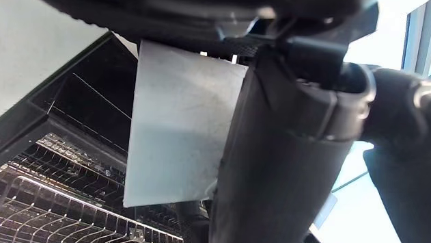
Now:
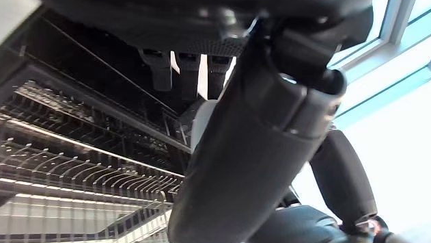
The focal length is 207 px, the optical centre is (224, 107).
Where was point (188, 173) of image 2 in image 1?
on the gripper
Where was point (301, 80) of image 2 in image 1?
on the gripper
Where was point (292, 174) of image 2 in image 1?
on the gripper
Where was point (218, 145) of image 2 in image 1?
on the gripper
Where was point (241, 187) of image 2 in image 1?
on the gripper
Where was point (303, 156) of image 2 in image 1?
on the gripper
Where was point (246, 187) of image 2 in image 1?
on the gripper
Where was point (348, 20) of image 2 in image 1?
on the gripper
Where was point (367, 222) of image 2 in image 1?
out of view
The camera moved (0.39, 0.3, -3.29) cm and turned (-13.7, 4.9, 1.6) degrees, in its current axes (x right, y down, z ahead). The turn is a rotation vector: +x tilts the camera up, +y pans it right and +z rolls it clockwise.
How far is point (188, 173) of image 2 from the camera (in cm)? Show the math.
Same point in image 1: it moves with the camera, so can't triangulate
Depth ≈ 8.0 cm
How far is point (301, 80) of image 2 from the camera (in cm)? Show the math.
Same point in image 1: it moves with the camera, so can't triangulate
Depth ≈ 6.0 cm
